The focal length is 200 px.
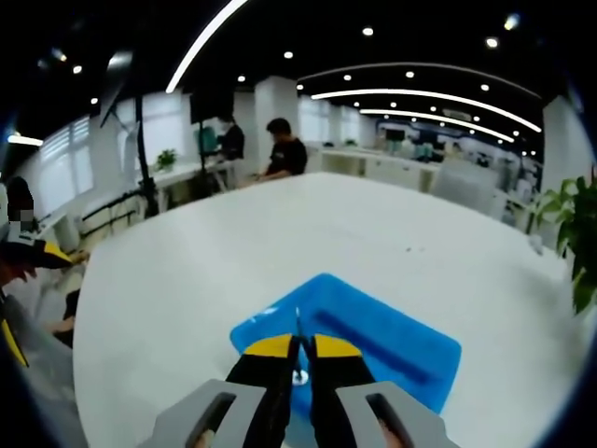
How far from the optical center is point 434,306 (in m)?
0.22

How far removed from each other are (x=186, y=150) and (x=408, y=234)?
168.94 inches

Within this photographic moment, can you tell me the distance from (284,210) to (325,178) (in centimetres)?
46.2

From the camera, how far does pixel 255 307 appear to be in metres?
0.24

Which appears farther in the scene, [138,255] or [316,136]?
[316,136]

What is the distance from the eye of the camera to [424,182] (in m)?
2.15

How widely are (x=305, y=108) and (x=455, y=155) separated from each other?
12.931 ft

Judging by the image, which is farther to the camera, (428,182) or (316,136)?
(316,136)

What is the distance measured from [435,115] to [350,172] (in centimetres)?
303.8

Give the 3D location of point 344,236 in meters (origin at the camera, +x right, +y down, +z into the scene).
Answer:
(0.090, -0.001, 0.402)

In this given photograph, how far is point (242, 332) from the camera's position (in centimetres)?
14.5

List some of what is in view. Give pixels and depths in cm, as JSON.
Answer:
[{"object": "container", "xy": [392, 337], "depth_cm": 15.9}]

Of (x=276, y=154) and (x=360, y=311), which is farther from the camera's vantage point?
(x=276, y=154)

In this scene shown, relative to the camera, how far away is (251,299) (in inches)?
9.80

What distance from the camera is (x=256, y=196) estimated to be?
67.3 cm

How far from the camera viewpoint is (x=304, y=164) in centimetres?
187.9

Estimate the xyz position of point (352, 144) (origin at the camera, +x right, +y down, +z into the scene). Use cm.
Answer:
(130.9, -238.7, 457.6)

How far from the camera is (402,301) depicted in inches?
9.29
